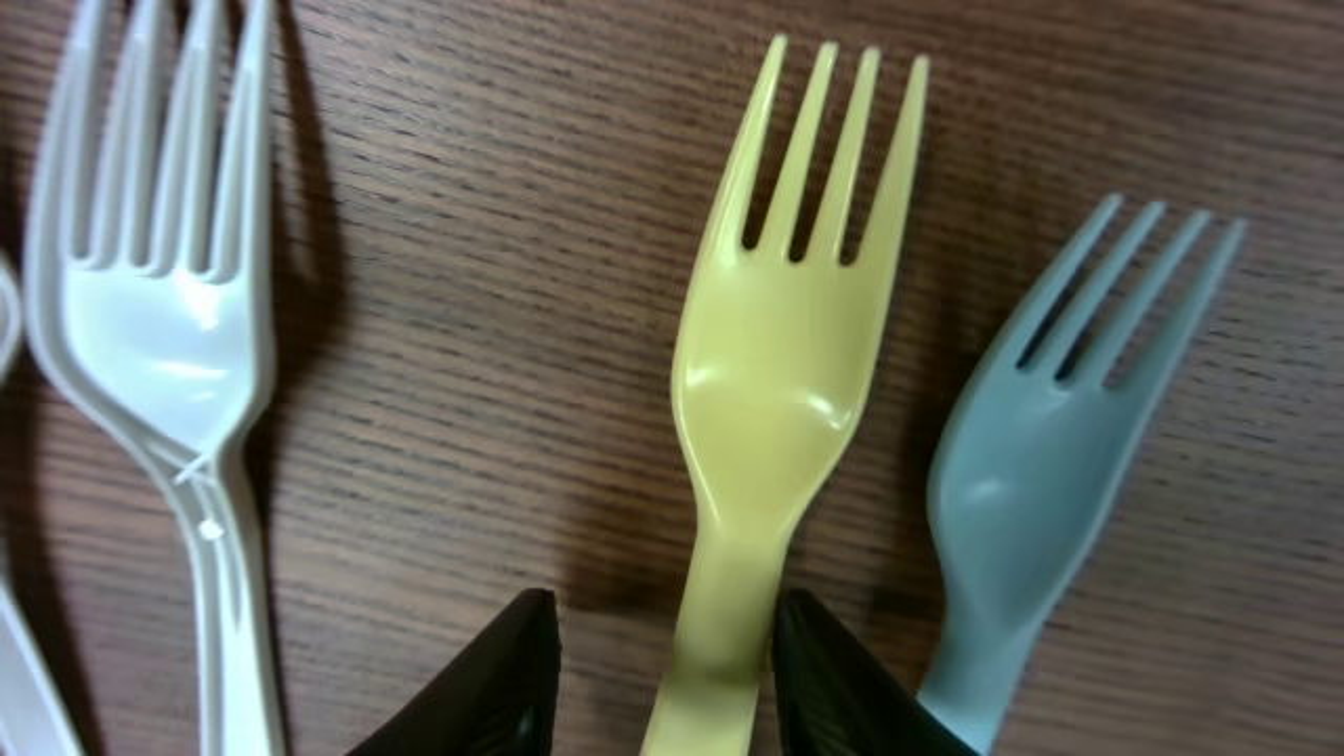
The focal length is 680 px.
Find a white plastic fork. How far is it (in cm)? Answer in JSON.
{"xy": [148, 286], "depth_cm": 8.4}
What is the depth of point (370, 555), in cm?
10.3
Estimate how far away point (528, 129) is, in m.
0.086
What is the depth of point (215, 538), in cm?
9.9
